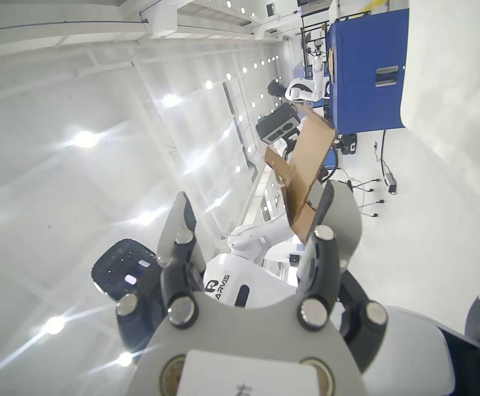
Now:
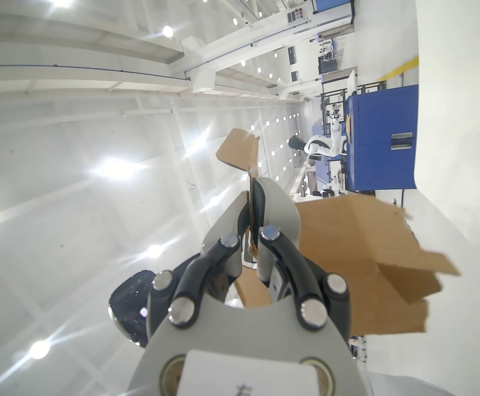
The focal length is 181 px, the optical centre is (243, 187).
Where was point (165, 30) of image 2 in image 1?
out of view
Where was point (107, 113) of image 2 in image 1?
[59, 75]
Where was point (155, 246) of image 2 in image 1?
[146, 212]
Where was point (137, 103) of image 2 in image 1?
[91, 59]
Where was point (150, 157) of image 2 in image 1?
[119, 121]
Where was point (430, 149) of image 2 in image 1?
[420, 78]
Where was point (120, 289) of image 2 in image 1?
[102, 261]
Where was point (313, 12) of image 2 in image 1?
out of view
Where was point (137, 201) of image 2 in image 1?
[115, 171]
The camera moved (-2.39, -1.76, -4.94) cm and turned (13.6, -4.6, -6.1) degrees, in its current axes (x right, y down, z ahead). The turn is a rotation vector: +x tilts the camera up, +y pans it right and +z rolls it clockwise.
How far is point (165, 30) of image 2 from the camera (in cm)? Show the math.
In image 1: out of view, so can't triangulate
Depth ≈ 395.7 cm
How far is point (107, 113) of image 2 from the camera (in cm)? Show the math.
In image 1: (59, 75)
Lens distortion: too large to triangulate
Depth ≈ 338.5 cm
